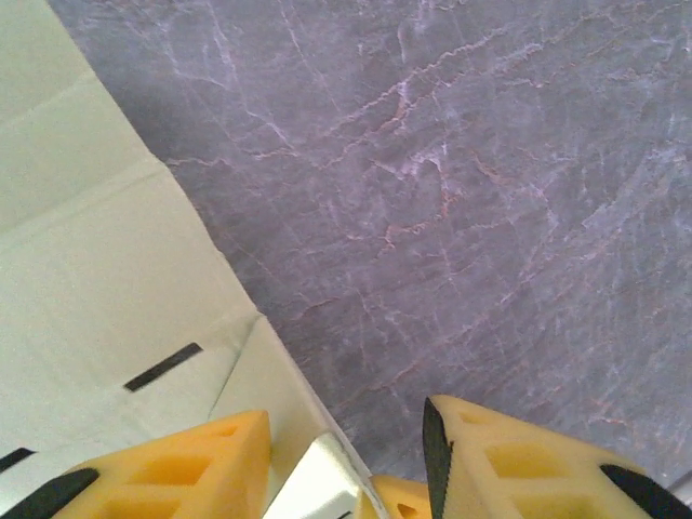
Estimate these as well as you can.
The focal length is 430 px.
Q1. Is the surface at x=357, y=76 farther from the camera than the surface at x=531, y=313?
A1. No.

Q2. How much extra distance from the camera does the surface at x=593, y=156 have compared with the surface at x=315, y=160, in centimetres?
A2. 7

Q3. How far do you reckon the surface at x=357, y=76 is from the surface at x=315, y=160, in centimetres?
A3. 3

Q4. If you stretched a string from the surface at x=531, y=313 straight to the surface at x=235, y=34, how long would it be, in centimetres?
A4. 20

